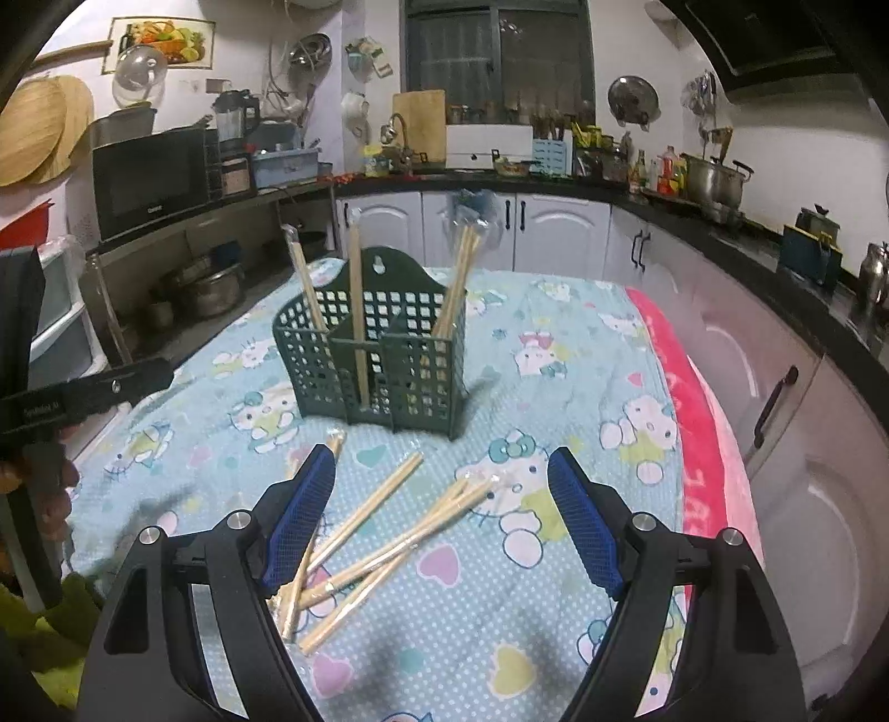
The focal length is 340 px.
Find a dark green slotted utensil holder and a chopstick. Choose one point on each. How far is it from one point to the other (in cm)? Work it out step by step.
Dark green slotted utensil holder: at (415, 372), depth ≈ 29.1 cm
Chopstick: at (415, 460), depth ≈ 29.5 cm
Offset in the image plane ≈ 7.8 cm
Depth offset = 29.5 − 29.1 = 0.4 cm
Straight-line distance = √(offset in the image plane² + depth offset²) = √(7.8² + 0.4²) = 7.8 cm
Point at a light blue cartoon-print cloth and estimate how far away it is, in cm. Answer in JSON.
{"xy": [492, 622], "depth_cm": 17.2}
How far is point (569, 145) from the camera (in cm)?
149.0
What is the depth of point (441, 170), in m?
1.726
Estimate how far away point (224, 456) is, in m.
0.293
